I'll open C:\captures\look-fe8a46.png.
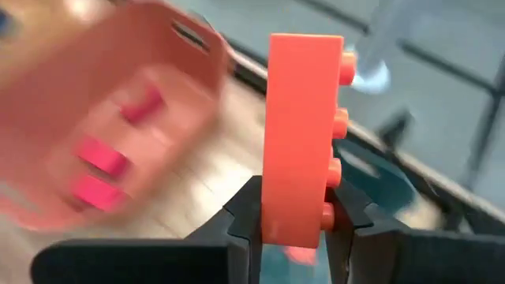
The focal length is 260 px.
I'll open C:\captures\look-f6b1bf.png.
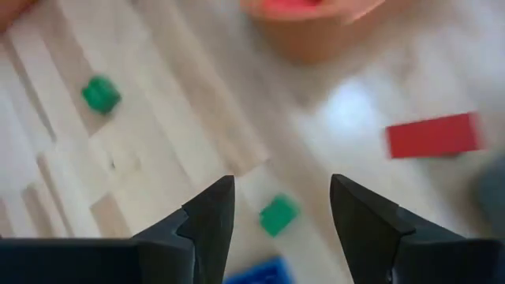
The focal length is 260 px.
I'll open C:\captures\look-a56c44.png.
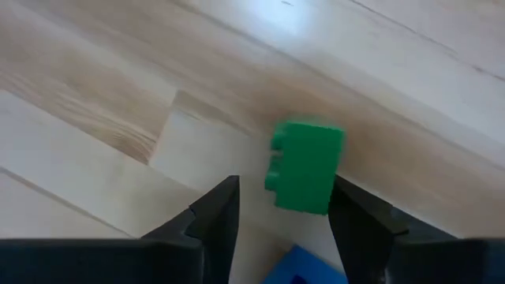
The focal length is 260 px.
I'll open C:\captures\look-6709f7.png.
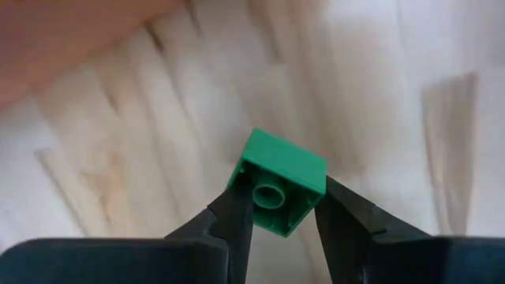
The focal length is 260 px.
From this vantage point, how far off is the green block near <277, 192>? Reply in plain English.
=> Around 97 mm.
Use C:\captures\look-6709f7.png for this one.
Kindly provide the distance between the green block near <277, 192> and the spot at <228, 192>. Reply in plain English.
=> 20 mm or so.
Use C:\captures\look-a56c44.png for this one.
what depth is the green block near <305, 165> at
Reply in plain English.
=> It's about 85 mm away.
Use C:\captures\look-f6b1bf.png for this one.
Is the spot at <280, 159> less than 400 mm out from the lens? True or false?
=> True.
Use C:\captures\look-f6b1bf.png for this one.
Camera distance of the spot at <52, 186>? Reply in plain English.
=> Roughly 315 mm from the viewpoint.
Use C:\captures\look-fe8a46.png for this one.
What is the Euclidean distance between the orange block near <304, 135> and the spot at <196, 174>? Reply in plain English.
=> Roughly 307 mm.
